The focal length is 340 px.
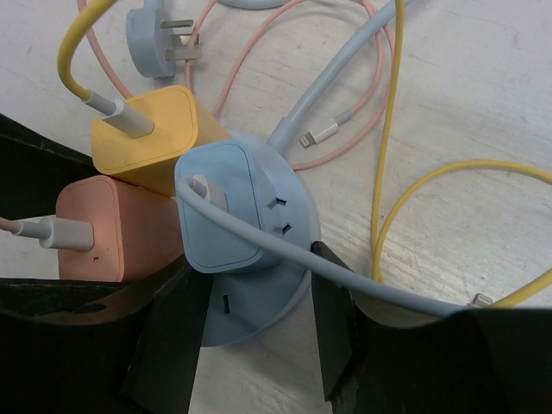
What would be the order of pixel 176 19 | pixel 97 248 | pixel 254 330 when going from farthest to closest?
pixel 176 19
pixel 254 330
pixel 97 248

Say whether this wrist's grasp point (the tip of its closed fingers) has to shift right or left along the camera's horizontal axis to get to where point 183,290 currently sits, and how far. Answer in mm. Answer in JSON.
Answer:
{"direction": "left", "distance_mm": 21}

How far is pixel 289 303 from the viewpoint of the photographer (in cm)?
14.6

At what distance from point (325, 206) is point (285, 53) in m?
0.09

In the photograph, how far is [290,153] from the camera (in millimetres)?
182

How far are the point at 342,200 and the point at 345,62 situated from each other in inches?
2.87

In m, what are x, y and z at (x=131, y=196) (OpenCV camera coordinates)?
(-0.054, -0.006, 0.125)

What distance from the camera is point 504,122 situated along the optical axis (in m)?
0.16

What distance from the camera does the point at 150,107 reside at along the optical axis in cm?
12.1

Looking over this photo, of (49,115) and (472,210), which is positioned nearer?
(472,210)

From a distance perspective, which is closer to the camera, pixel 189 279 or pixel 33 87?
pixel 189 279

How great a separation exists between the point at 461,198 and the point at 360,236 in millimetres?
51

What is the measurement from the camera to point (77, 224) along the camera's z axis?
11.1cm

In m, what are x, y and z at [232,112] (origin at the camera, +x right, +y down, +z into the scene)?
(-0.025, -0.057, 0.193)

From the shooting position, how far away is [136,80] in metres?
0.21

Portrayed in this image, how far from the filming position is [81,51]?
22.4 cm

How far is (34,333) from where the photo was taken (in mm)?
43

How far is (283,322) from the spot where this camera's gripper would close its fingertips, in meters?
0.04

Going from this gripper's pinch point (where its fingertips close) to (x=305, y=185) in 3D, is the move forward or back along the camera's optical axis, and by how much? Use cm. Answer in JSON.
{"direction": "forward", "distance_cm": 2.8}

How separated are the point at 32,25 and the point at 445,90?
0.28 m

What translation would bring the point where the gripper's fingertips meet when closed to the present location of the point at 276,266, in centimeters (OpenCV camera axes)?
(0.6, 0.5, -1.4)

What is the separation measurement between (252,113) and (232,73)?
28 mm

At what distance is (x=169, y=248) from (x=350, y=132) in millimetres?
108

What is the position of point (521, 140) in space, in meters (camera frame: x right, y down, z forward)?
(0.117, -0.034, 0.159)

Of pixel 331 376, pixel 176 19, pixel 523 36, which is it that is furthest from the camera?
pixel 176 19

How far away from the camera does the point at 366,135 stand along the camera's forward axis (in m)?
0.17

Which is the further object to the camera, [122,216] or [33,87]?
[33,87]
